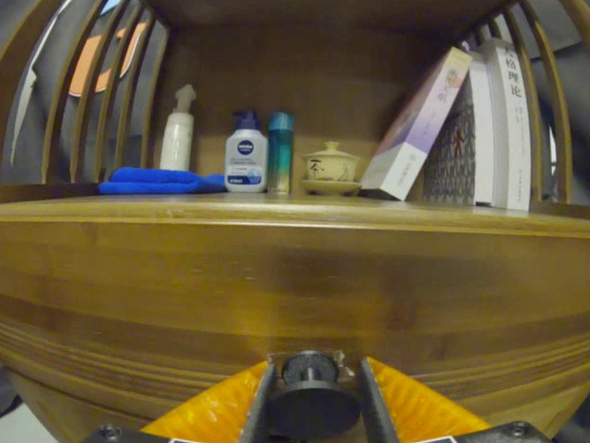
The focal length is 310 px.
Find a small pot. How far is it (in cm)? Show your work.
Pixel: (328, 163)
Edges: (304, 161), (358, 161)
Size in pixels = 358 - 304 = 54 px
True size ≈ 7.2 cm
Depth = focal length · true size / size in pixels = 310 · 7.2 / 54 = 41.3 cm
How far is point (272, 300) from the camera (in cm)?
13.2
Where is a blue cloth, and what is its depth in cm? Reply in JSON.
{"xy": [136, 181], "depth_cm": 31.4}
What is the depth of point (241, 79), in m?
0.44
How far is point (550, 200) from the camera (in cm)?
27.2
